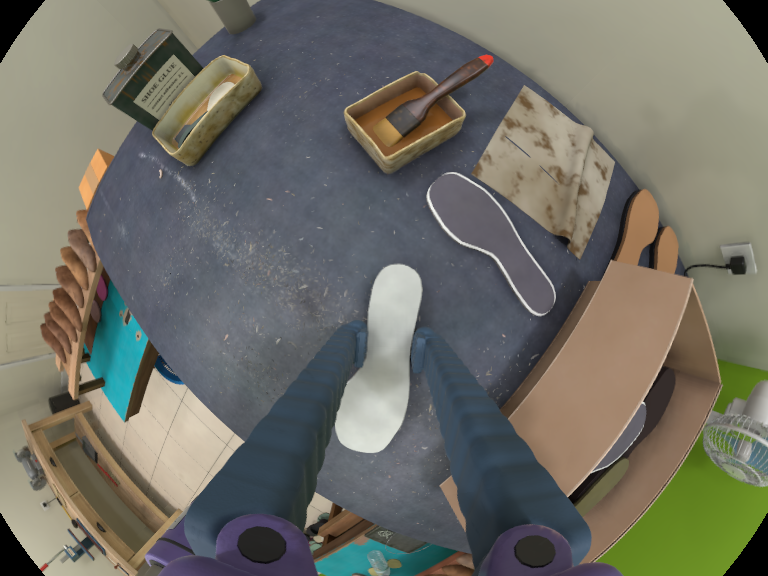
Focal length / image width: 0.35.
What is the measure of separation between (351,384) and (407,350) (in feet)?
0.256

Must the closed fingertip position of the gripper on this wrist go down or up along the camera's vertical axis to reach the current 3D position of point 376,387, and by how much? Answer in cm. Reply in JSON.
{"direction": "down", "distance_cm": 5.3}

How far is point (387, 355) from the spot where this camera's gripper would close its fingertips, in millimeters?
13

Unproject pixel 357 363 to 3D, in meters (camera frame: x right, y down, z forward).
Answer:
(-0.027, 0.077, 0.264)

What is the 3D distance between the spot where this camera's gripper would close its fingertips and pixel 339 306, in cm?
9.2

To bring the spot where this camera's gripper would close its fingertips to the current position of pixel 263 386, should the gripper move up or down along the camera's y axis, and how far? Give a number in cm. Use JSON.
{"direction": "down", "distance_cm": 8.1}

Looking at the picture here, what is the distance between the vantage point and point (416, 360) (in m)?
0.263

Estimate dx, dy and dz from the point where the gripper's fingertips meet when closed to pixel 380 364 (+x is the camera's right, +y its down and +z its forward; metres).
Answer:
(-0.011, 0.023, 0.005)

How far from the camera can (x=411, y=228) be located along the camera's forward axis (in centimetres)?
34.4

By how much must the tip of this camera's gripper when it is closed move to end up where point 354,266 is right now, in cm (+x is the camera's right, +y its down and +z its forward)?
(-4.5, -9.3, 5.0)

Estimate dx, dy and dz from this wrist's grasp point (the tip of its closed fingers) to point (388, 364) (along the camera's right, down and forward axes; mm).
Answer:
(-1, 23, 5)

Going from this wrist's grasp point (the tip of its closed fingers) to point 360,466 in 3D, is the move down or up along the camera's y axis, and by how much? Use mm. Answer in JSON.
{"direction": "down", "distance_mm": 211}

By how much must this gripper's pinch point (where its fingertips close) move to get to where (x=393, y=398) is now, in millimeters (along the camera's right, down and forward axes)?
(5, 67, 5)

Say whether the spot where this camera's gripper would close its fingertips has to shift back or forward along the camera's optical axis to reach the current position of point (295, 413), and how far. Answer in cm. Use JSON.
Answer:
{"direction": "back", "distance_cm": 20.3}

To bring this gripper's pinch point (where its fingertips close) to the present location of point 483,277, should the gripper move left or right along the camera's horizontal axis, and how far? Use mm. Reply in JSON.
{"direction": "right", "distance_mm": 127}

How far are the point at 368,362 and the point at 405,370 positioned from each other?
0.044 m

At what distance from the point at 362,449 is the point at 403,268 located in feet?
0.776

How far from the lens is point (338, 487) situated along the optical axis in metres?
0.352

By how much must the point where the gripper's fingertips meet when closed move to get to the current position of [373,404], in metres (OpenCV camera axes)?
(-0.019, 0.075, 0.006)

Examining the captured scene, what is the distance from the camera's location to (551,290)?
33.4 centimetres
